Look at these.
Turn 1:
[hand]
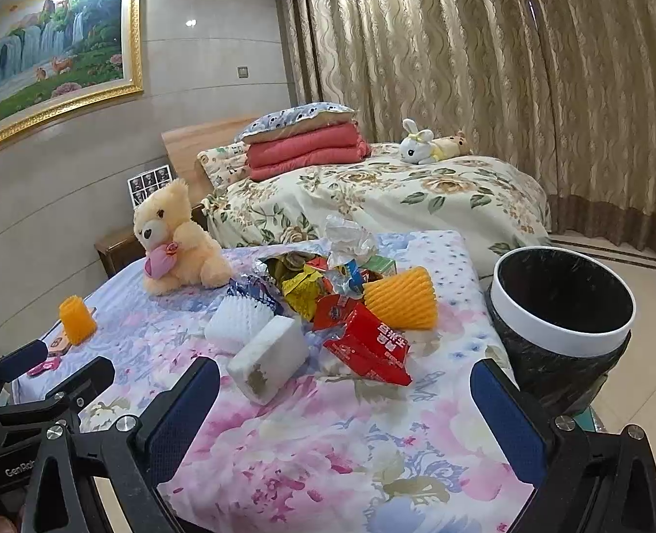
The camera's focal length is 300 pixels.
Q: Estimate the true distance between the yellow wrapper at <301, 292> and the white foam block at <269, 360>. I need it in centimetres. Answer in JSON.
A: {"value_cm": 11.7}
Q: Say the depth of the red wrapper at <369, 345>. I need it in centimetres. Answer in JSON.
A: {"value_cm": 24.4}
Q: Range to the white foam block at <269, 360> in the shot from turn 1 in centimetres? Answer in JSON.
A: {"value_cm": 25.5}
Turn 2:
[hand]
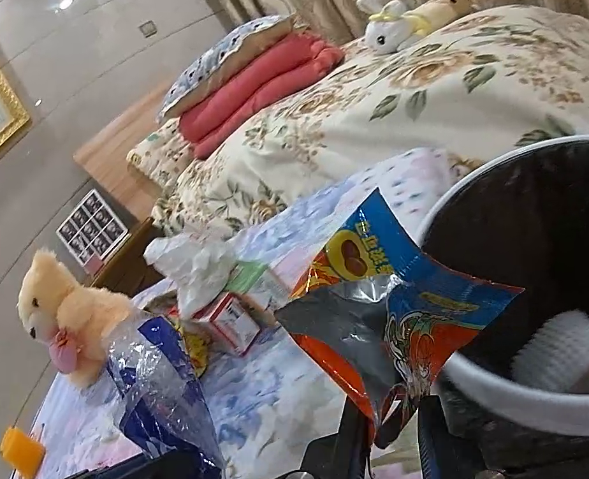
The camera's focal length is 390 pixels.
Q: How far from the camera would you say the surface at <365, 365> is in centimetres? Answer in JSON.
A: {"value_cm": 9.1}
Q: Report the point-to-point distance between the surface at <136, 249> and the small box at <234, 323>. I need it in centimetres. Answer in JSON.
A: {"value_cm": 121.4}
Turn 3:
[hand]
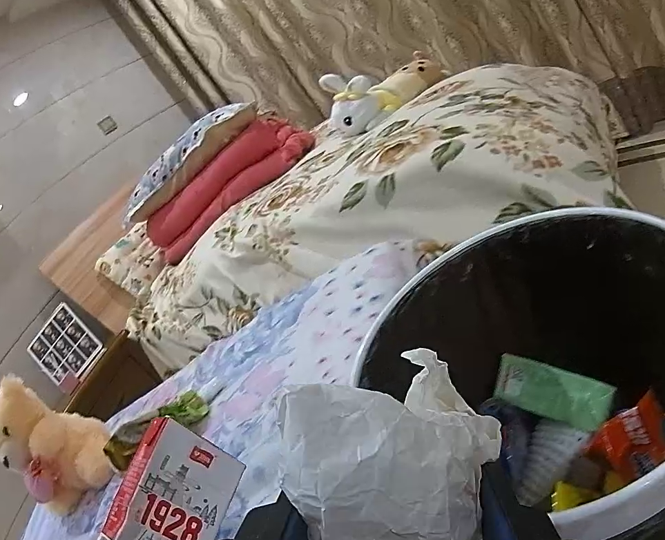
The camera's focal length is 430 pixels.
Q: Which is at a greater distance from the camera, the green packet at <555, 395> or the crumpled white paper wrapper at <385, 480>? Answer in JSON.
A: {"value": "green packet"}
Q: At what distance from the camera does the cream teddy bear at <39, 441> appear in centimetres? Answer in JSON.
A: {"value_cm": 43.0}
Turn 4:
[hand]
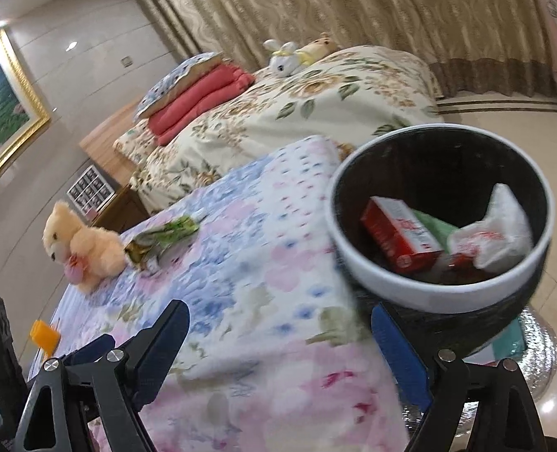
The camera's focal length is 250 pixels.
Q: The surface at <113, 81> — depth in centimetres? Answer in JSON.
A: {"value_cm": 139.6}
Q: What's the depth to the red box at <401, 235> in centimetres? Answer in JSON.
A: {"value_cm": 21.0}
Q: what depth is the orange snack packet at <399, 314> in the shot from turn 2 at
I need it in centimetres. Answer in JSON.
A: {"value_cm": 9.6}
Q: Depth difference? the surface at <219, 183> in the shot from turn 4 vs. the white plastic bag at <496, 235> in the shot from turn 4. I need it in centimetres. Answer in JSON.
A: {"value_cm": 34.1}
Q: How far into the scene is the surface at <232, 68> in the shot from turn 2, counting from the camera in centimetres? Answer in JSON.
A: {"value_cm": 124.8}
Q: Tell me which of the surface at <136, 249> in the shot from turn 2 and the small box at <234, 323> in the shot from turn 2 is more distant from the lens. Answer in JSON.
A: {"value": "surface at <136, 249> in the shot from turn 2"}
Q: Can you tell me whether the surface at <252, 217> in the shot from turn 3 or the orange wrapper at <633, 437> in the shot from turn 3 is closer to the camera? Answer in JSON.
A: {"value": "orange wrapper at <633, 437> in the shot from turn 3"}
